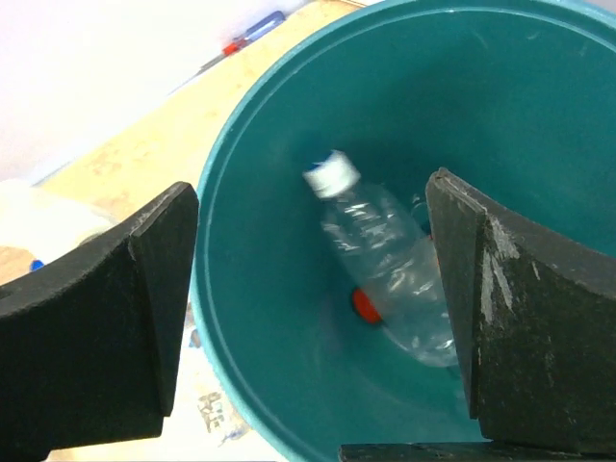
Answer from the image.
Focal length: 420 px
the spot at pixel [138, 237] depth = 9.8 centimeters
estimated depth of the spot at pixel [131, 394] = 9.3 centimeters
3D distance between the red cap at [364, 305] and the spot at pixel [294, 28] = 37.1 centimeters
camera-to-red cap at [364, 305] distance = 33.0 centimeters
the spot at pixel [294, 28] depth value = 52.2 centimeters
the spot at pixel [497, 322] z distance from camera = 8.9 centimeters
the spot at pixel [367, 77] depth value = 28.2 centimeters
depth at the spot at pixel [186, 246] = 12.8 centimeters
